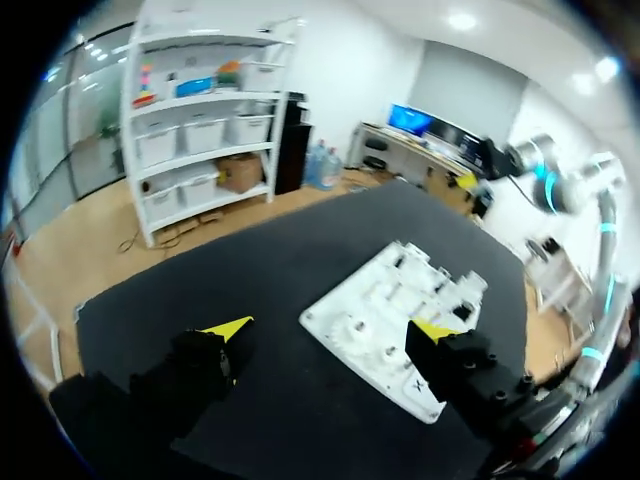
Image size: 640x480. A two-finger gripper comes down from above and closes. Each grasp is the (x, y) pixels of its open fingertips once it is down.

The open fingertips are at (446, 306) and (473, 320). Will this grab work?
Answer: Yes

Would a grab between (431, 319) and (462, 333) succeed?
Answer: No

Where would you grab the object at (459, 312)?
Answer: [[443, 305], [475, 321]]

